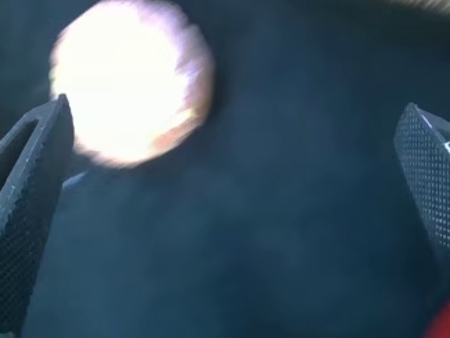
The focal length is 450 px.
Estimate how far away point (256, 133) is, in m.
0.238
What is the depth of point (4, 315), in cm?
8.3
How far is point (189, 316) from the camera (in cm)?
24.5
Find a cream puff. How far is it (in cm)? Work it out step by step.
Pixel: (132, 78)
Endpoints: (99, 1), (166, 151)
Size in pixels = √((166 − 99)² + (151 − 1)²) = 164 px
Physical size ≈ 7.7 cm
Depth = focal length × physical size ÷ size in pixels = 450 × 7.7 ÷ 164 = 21.1 cm
